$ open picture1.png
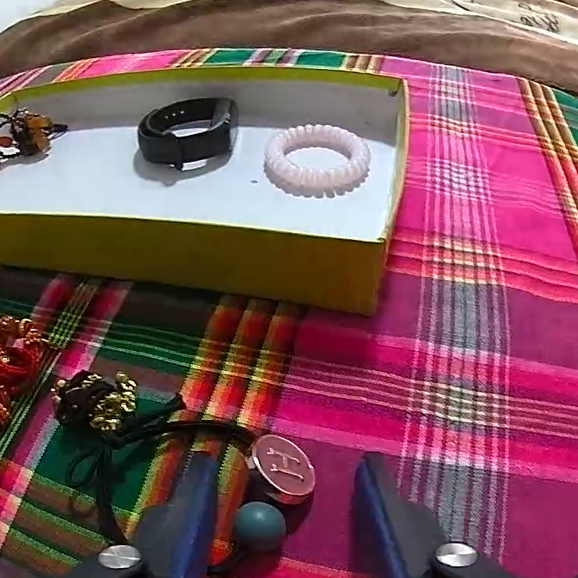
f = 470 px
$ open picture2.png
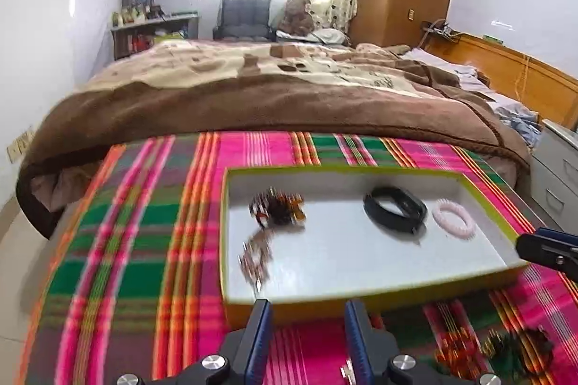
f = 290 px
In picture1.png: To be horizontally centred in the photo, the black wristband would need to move right.
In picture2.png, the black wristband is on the right.
